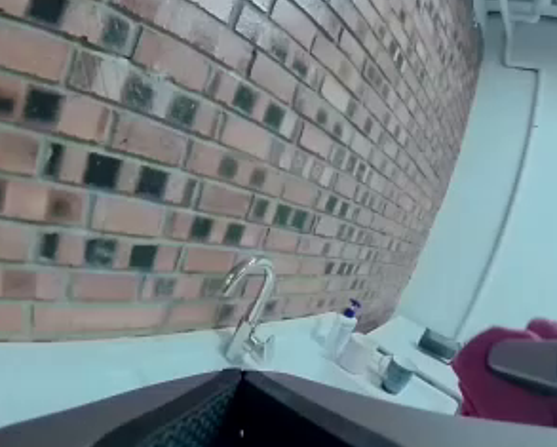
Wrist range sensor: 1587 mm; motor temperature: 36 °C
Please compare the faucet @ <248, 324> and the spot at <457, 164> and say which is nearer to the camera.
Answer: faucet @ <248, 324>
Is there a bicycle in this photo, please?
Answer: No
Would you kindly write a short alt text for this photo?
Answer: A wrist-camera view of a curved metal faucet and a few small items along a white surface by a brick wall.
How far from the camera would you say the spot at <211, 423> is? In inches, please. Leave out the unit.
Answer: 3.2
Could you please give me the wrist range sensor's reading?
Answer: 1587 mm
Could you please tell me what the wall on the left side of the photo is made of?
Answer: Bricks
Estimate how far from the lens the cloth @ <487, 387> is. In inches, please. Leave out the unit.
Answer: 6.5
